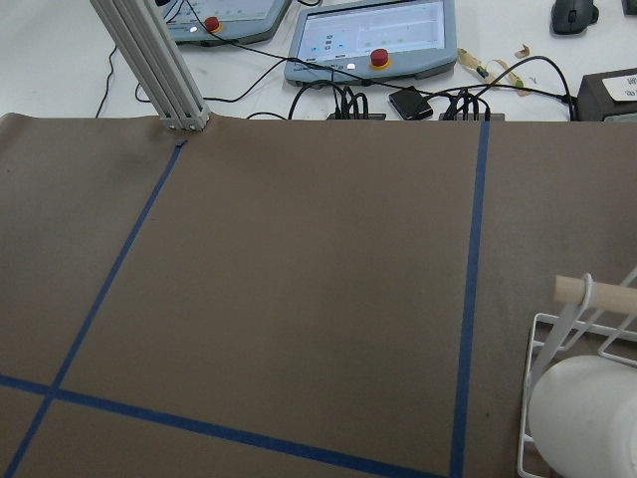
**Question:** which is nearer, the point at (224, 184) or the point at (249, 360)
**Answer:** the point at (249, 360)

**Question:** For the point at (440, 163) and the point at (317, 460), which is farther from the camera?
**Answer:** the point at (440, 163)

**Question:** How far is the point at (224, 184) located from the point at (440, 163)?
**Answer:** 10 inches

**Question:** Not the pixel distance, the real one: how far is the point at (317, 460) from the point at (293, 348)?
**Answer:** 4 inches

**Question:** Is the point at (227, 119) less than 50 inches from the camera?
**Answer:** yes

